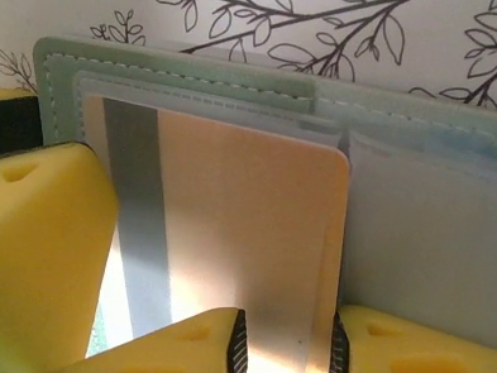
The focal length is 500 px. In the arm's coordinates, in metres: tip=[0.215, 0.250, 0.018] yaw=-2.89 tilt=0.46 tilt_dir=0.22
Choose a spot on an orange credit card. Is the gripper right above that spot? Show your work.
Orange credit card: pixel (239, 216)
Going straight down, the gripper lands at: (287, 327)
Offset right in the image ≈ -0.010 m
Offset up in the image ≈ 0.022 m
Image right, in the arm's axes = (cos(yaw), sin(yaw)) = (cos(-2.89), sin(-2.89)) = (-0.969, -0.249)
Image up, in the arm's axes = (-sin(yaw), cos(yaw)) = (0.249, -0.969)
Move = offset right × image right + offset up × image up = -0.010 × (-0.969, -0.249) + 0.022 × (0.249, -0.969) = (0.015, -0.019) m
New position = tip + move = (0.215, 0.250) + (0.015, -0.019) = (0.230, 0.231) m
Distance to move = √(0.015² + (-0.019)²) = 0.024 m
Lined up (within 0.02 m)? 0.024 ≥ 0.02, so no
